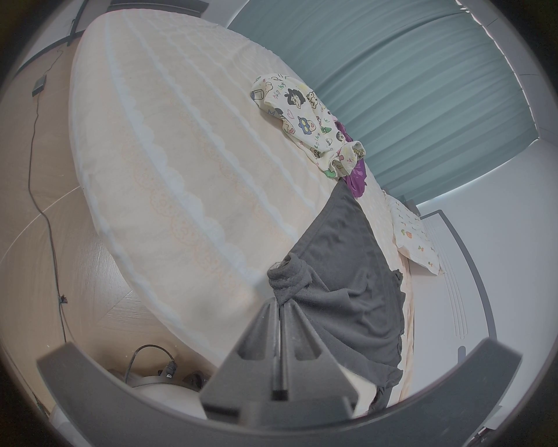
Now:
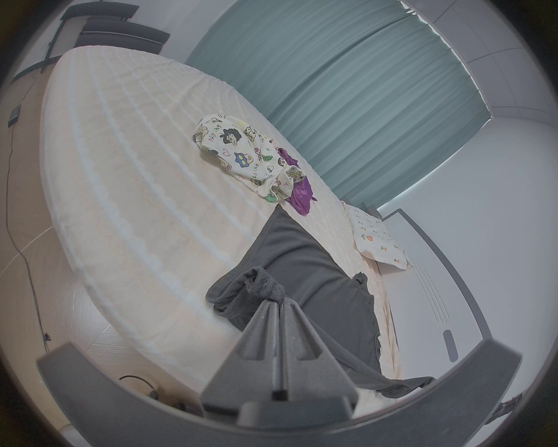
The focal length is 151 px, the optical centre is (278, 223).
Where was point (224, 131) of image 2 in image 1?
[289, 90]
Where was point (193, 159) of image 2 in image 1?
[253, 116]
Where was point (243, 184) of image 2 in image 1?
[304, 152]
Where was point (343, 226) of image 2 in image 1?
[385, 217]
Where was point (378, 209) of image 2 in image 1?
[418, 206]
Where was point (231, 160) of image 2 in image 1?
[294, 123]
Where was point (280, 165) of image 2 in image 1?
[338, 139]
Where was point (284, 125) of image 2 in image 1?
[330, 102]
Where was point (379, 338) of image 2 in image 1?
[402, 336]
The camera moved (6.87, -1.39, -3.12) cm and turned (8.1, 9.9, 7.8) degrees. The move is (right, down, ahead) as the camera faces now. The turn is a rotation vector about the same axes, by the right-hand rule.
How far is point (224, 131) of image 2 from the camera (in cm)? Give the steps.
Same point in image 1: (289, 90)
Lens distortion: too large to triangulate
Depth by eye ≈ 31.3 cm
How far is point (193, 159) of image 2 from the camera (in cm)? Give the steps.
Same point in image 1: (253, 116)
Lens distortion: too large to triangulate
Depth by eye ≈ 27.8 cm
